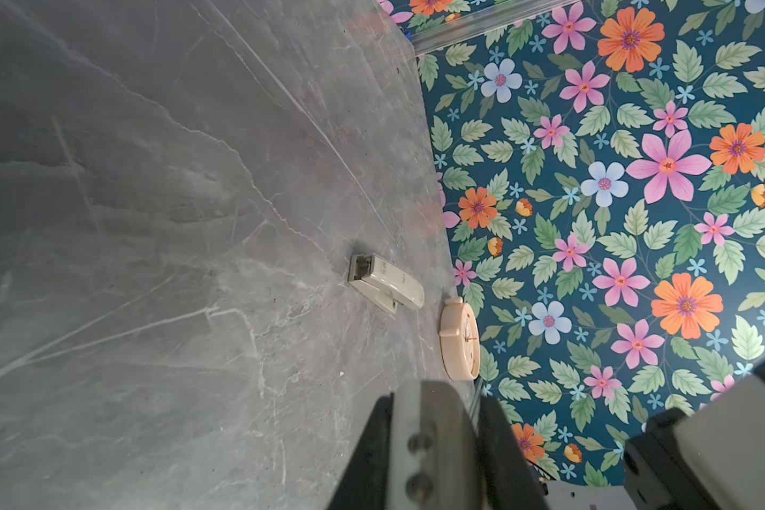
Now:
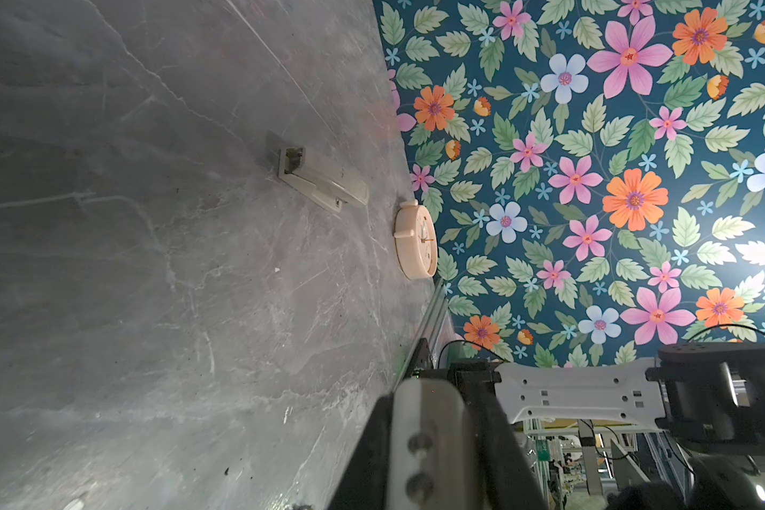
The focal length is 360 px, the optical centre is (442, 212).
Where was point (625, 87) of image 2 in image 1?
[665, 193]
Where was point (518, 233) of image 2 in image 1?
[562, 335]
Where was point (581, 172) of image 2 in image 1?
[626, 274]
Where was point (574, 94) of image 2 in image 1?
[615, 198]
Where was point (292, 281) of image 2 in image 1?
[353, 385]
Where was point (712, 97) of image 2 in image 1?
[758, 205]
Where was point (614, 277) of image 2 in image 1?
[670, 390]
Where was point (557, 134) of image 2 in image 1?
[599, 235]
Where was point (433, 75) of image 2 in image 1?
[477, 178]
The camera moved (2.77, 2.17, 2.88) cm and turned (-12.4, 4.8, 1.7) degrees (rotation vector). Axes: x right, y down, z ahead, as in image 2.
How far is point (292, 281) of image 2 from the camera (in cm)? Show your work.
Same point in image 1: (353, 385)
Lens distortion: small, but non-square pixels can throw off triangulation
Depth ≈ 33.5 cm
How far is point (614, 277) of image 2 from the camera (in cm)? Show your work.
Same point in image 1: (670, 390)
Lens distortion: small, but non-square pixels can throw off triangulation
Depth ≈ 77.2 cm
